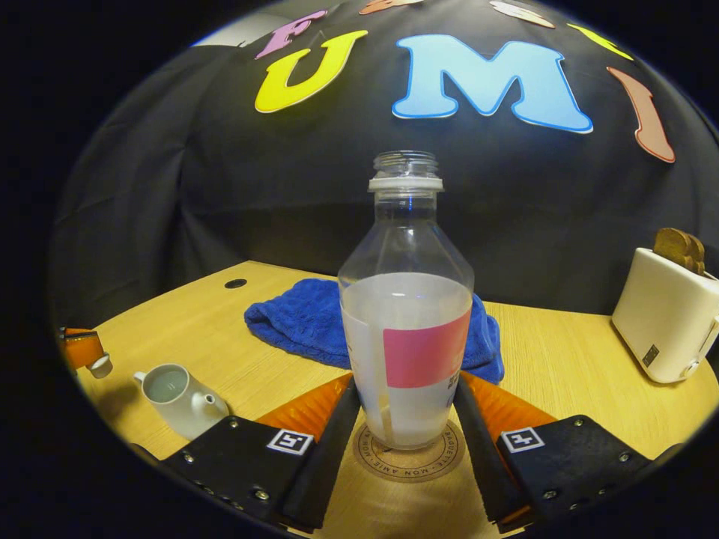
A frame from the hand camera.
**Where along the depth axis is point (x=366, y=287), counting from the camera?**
roughly 84 mm

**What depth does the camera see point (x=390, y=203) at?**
roughly 86 mm

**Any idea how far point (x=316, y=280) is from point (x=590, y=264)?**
roughly 478 mm

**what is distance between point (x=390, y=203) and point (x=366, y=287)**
roughly 36 mm

